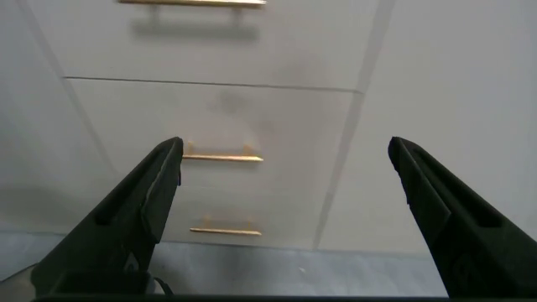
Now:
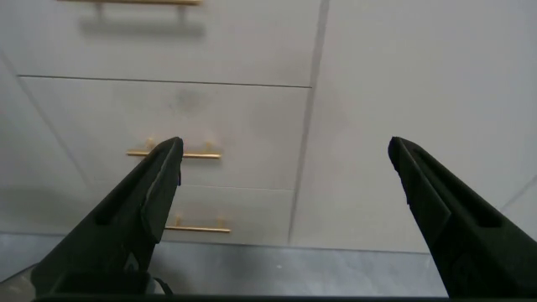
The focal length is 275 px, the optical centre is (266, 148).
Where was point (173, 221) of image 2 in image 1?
[199, 224]
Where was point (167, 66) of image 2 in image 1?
[215, 69]
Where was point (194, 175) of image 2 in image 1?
[227, 178]
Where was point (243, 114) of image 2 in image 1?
[285, 117]
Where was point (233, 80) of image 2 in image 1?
[280, 83]
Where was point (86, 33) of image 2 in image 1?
[138, 35]
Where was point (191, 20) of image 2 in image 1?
[246, 23]
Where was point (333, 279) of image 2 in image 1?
[358, 283]
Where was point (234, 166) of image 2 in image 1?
[268, 169]
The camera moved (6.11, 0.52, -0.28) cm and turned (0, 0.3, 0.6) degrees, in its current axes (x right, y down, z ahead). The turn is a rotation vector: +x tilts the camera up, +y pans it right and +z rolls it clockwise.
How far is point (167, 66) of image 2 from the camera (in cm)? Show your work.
In image 1: (215, 69)
Lens distortion: small
Corrected for the turn = (215, 69) rotated by (0, -0.3, -0.6) degrees = (213, 69)
Parallax in x = 213 - 167 = 46 px
Pixels from centre = 213 - 266 = -53 px
Depth = (focal length * move right - pixels from centre * move ahead) / parallax = (275 * 6.11 - (-53) * (-0.28)) / 46 = (1680.25 - 14.84) / 46 = 1665.41 / 46 = 36.2 cm
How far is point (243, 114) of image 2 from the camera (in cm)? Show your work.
In image 1: (285, 117)
Lens distortion: small
Corrected for the turn = (285, 117) rotated by (0, -0.3, -0.6) degrees = (283, 117)
Parallax in x = 283 - 243 = 40 px
Pixels from centre = 283 - 266 = 17 px
Depth = (focal length * move right - pixels from centre * move ahead) / parallax = (275 * 6.11 - 17 * (-0.28)) / 40 = (1680.25 - (-4.76)) / 40 = 1685.01 / 40 = 42.1 cm
